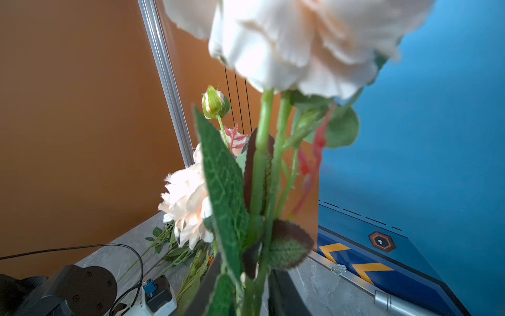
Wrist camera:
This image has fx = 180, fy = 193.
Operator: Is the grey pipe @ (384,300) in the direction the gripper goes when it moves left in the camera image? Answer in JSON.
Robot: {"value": "no"}
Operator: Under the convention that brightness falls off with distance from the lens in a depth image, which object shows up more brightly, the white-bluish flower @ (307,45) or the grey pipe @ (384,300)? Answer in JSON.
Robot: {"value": "the white-bluish flower"}
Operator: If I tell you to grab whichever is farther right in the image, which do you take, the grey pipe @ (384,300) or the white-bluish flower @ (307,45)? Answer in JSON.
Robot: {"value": "the grey pipe"}
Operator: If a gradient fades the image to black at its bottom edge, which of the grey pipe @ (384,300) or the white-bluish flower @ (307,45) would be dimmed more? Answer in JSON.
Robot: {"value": "the grey pipe"}
